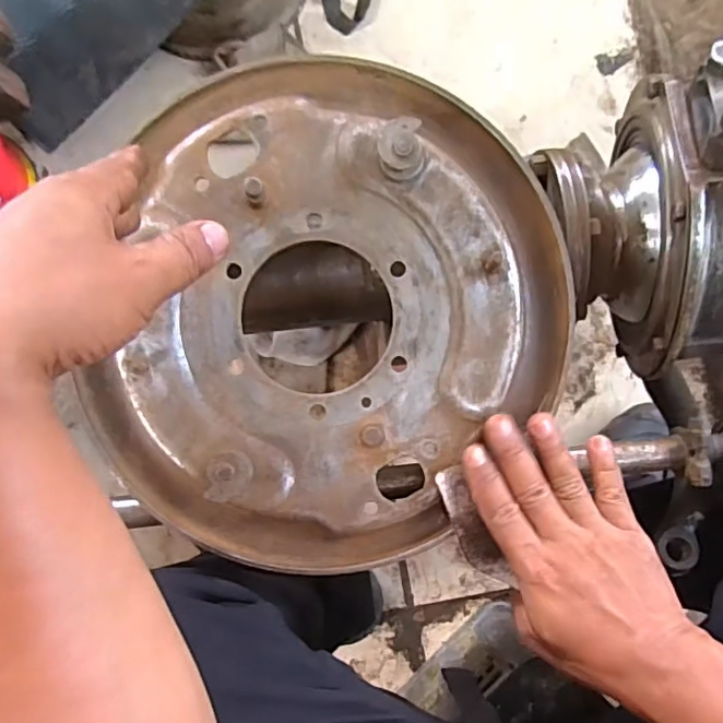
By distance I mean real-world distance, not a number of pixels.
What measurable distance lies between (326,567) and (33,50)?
0.597 metres

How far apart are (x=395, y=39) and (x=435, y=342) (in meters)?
0.552

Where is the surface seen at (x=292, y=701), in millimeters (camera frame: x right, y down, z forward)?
(-36, 176, 296)

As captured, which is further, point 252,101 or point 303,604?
point 303,604

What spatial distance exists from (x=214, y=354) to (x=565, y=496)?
227 mm

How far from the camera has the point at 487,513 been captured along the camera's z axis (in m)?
0.353

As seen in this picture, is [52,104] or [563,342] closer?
[563,342]

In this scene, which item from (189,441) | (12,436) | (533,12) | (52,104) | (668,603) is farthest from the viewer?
(533,12)

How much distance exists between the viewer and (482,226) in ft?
1.264

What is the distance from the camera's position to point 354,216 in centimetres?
39.1

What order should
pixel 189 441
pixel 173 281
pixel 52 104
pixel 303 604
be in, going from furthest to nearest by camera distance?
pixel 52 104 > pixel 303 604 > pixel 189 441 > pixel 173 281

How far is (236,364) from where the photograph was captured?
0.382 metres

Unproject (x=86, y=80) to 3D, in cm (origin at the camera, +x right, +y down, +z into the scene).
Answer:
(-27.7, -27.7, 69.5)

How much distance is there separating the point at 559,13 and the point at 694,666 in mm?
772

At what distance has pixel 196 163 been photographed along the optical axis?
1.303ft

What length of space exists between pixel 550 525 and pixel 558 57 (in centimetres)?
65.4

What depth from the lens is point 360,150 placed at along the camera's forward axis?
39.3 centimetres

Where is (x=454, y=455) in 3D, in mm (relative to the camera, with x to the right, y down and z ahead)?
(58, 60, 372)

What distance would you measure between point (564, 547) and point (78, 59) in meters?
0.665

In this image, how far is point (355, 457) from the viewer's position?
0.374 metres

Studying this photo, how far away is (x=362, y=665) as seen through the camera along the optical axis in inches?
27.02

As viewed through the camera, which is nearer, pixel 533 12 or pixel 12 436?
pixel 12 436

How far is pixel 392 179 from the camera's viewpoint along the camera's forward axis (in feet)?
1.280
